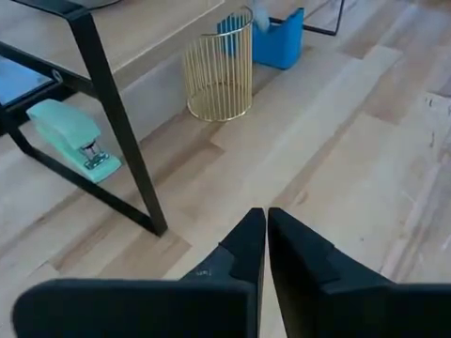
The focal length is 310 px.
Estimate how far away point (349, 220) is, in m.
0.266
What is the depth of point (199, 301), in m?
0.035
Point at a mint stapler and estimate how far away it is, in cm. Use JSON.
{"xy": [76, 142], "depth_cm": 27.9}
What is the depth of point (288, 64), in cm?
42.4
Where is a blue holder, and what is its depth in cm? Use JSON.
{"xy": [277, 39], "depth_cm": 40.1}
